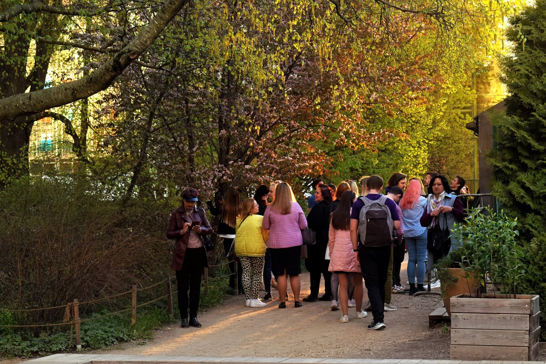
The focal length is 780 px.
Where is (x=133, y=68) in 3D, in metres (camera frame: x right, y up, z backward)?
(-2.69, 2.20, -15.05)

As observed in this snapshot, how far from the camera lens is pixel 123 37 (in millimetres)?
12625

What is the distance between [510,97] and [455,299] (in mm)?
2792

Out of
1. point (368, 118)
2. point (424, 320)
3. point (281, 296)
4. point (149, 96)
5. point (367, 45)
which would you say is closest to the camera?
point (424, 320)

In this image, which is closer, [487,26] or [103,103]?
[487,26]

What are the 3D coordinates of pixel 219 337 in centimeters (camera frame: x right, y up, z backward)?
(-72, -209, -1045)

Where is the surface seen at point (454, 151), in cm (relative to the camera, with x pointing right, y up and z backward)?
(1156, 195, -4947)

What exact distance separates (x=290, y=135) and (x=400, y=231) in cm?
728

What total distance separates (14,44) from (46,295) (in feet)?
28.5

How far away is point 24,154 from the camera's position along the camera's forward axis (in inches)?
744

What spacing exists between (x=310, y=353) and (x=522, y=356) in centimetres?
245

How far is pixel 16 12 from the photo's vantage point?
12.9 meters

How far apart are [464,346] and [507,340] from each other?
424mm

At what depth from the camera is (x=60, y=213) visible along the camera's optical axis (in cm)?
1164

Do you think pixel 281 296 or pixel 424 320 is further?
pixel 281 296

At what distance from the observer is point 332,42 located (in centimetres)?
1360

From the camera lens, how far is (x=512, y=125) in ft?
30.1

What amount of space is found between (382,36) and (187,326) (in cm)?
747

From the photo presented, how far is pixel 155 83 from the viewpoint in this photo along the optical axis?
15.2 m

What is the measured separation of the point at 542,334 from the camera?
866 cm

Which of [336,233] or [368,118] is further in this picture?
[368,118]

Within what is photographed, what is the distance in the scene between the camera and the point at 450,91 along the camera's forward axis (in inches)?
1623

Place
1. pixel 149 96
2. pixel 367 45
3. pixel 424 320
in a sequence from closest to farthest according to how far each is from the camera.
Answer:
pixel 424 320
pixel 149 96
pixel 367 45
